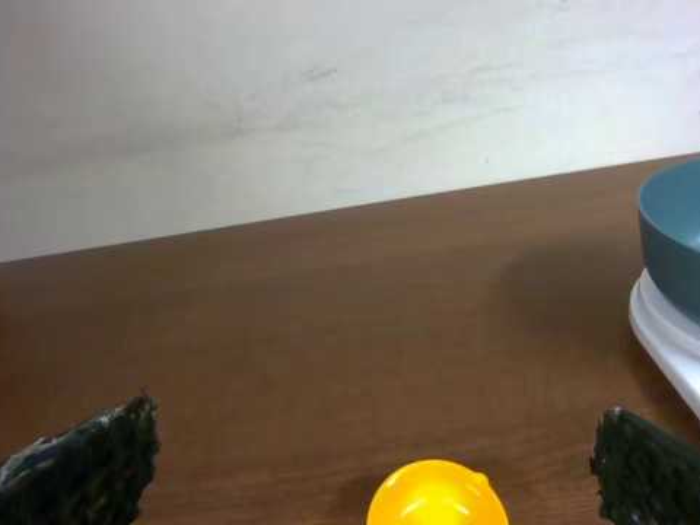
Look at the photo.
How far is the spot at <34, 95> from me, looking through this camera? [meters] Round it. 0.58
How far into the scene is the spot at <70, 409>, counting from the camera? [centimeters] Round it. 39
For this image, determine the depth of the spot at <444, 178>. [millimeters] 608
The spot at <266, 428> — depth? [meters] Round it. 0.33
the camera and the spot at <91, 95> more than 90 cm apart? no
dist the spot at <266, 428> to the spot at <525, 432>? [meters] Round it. 0.17
